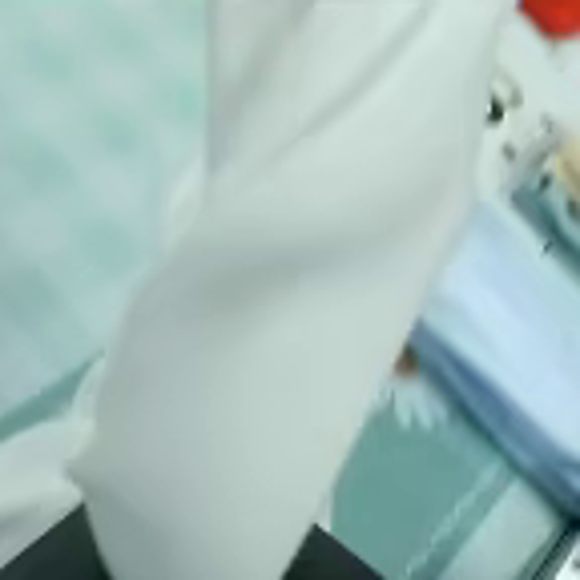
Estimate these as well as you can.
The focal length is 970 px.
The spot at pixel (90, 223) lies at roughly 25.0 in from the camera.
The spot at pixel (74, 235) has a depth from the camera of 24.6 in.
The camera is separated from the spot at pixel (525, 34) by 45.9 in.
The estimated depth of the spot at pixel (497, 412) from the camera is 29.0 in.
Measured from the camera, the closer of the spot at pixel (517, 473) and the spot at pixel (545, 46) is the spot at pixel (517, 473).
